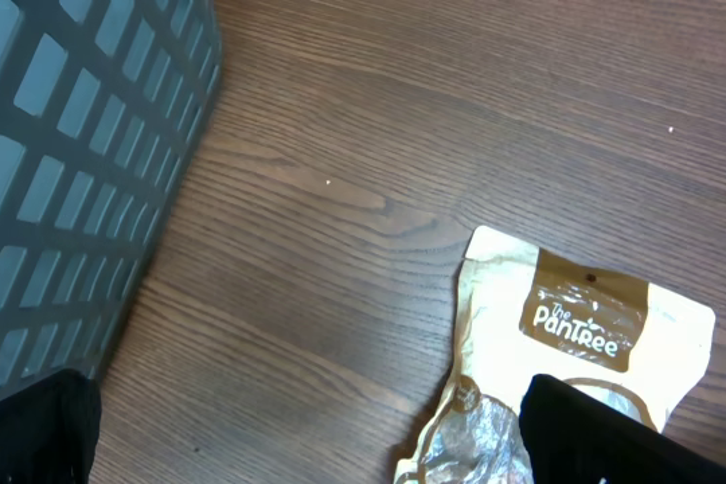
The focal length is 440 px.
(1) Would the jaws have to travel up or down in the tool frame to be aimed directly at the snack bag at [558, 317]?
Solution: In the gripper frame, pointing straight at the snack bag at [558, 317] requires the gripper to move down.
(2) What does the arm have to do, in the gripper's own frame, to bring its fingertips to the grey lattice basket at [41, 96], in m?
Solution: Shift 0.091 meters to the left, 0.051 meters up and 0.088 meters forward.
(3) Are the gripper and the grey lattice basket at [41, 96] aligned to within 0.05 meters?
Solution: No.
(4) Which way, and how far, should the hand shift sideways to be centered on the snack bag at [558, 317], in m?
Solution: Best guess: 0.164 meters to the right.
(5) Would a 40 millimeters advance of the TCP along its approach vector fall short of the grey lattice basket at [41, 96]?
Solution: Yes.
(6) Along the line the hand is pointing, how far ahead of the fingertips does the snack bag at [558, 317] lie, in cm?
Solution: 15.5 centimeters along the approach axis.
